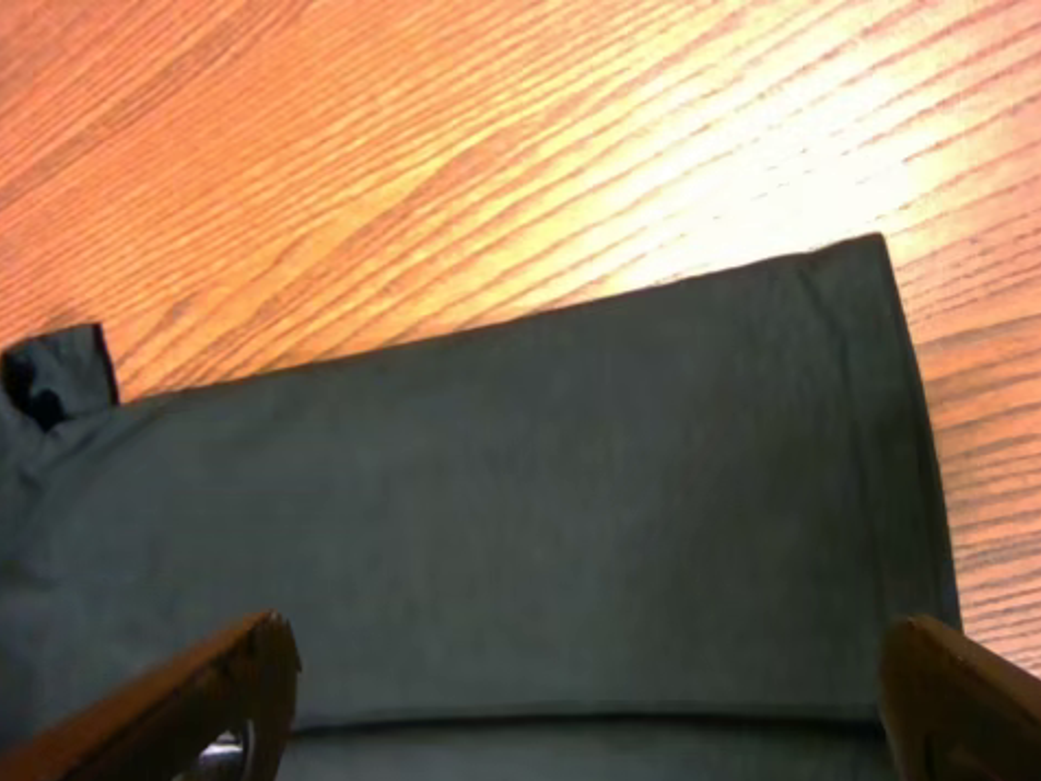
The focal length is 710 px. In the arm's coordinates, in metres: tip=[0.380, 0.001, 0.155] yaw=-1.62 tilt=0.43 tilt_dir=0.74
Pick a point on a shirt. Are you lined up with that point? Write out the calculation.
Shirt: at (506, 504)
Spot straight below the gripper: (731, 432)
Gap right in the picture ≈ -0.087 m
Gap up in the picture ≈ -0.034 m
Picture right, in the arm's axes = (cos(yaw), sin(yaw)) = (cos(-1.62), sin(-1.62)) = (-0.049, -0.999)
Picture up, in the arm's axes = (-sin(yaw), cos(yaw)) = (0.999, -0.049)
Move = gap right * picture right + gap up * picture up = -0.087 * (-0.049, -0.999) + (-0.034) * (0.999, -0.049) = (-0.030, 0.089) m
Goal = tip + move = (0.380, 0.001) + (-0.030, 0.089) = (0.350, 0.090) m
Length of the move = sqrt((-0.030)^2 + 0.089^2) = 0.094 m
Lined up (within 0.02 m)? 0.094 >= 0.02, so no
